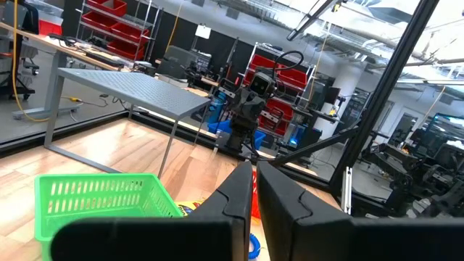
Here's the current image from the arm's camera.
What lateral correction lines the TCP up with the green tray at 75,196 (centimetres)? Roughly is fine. Left 22 centimetres
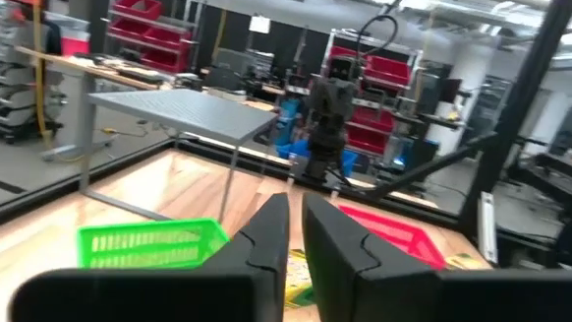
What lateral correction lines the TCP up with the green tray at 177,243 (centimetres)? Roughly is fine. Left 12 centimetres
